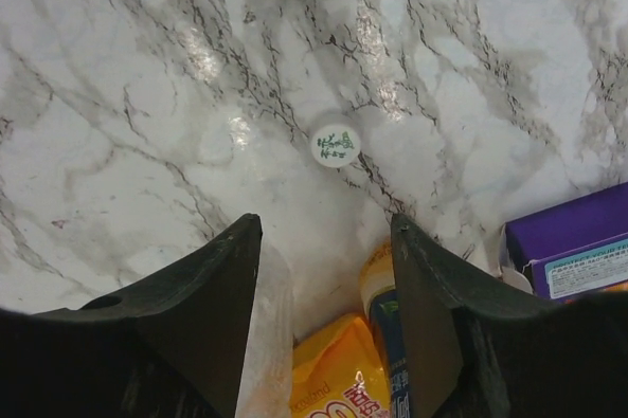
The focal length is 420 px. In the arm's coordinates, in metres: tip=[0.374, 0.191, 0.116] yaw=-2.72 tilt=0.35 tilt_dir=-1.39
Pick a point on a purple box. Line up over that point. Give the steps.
Purple box: pixel (604, 239)
Spot straight below the gripper: (314, 110)
Error right in the image ≈ 0.173 m
Error up in the image ≈ -0.076 m
Image right, in the arm's axes = (cos(yaw), sin(yaw)) = (cos(-2.72), sin(-2.72)) = (-0.912, -0.409)
Image up, in the arm's axes = (-sin(yaw), cos(yaw)) = (0.409, -0.912)
Move = error right · image right + error up · image up = 0.173 · (-0.912, -0.409) + (-0.076) · (0.409, -0.912) = (-0.189, -0.001) m
New position = tip + move = (0.374, 0.191) + (-0.189, -0.001) = (0.185, 0.190) m
Length of the move = √((-0.189)² + (-0.001)²) = 0.189 m
Lined up already (within 0.02 m)? 0.189 ≥ 0.02, so no
